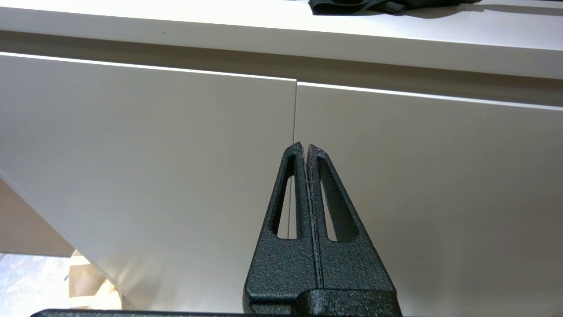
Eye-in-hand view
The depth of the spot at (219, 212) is 430 millimetres.
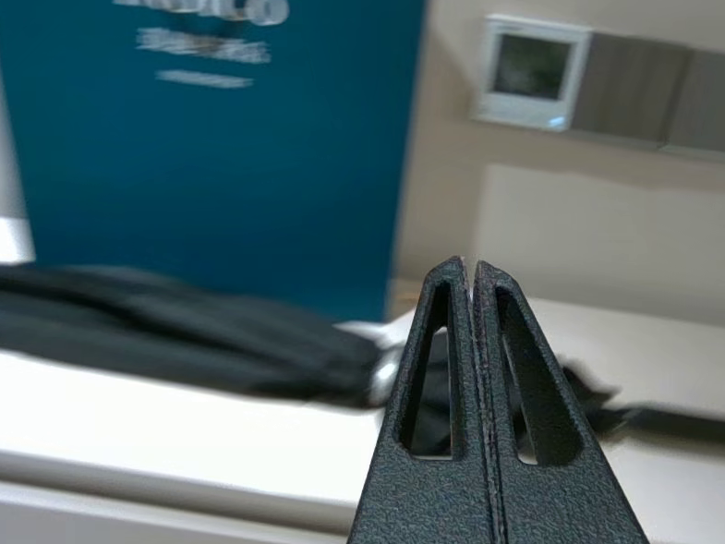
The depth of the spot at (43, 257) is 548 millimetres.
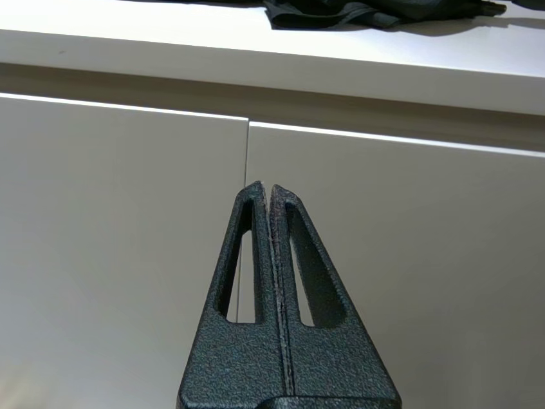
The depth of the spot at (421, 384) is 472 millimetres.
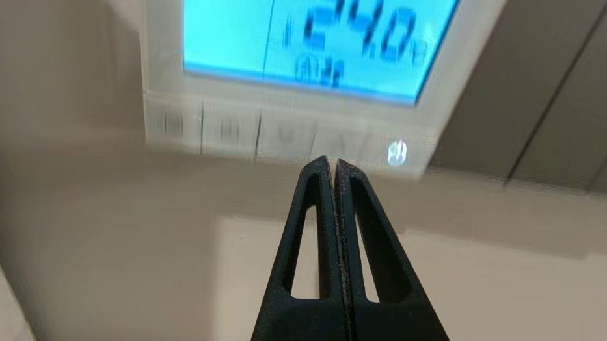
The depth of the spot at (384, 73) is 114 millimetres.
